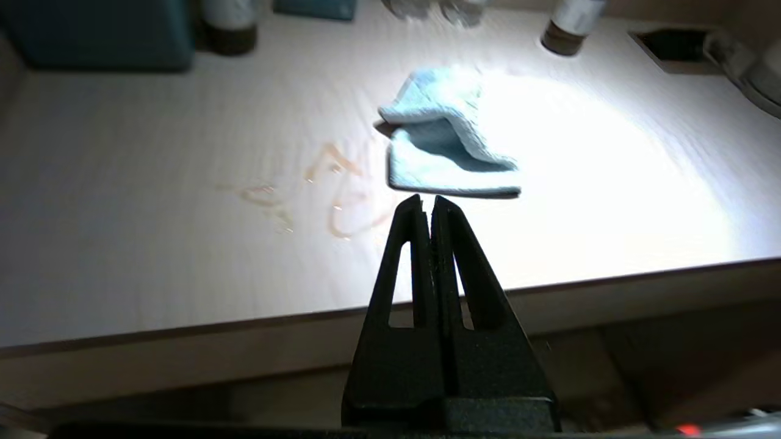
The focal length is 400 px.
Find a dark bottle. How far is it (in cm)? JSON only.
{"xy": [240, 32], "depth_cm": 47.6}
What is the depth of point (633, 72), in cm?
65.3
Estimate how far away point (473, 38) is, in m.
0.628
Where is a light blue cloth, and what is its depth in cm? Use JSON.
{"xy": [443, 159], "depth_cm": 43.8}
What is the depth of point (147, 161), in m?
0.387
